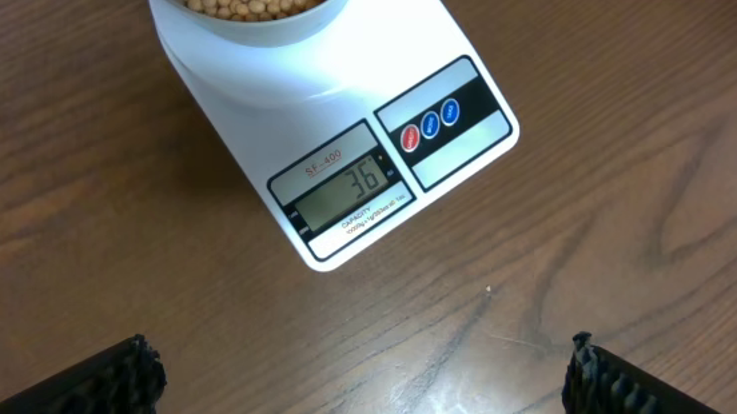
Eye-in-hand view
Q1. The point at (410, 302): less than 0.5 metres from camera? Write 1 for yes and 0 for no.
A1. 1

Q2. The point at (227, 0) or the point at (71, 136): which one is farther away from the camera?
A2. The point at (71, 136).

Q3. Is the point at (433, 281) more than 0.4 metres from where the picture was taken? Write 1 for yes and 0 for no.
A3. 0

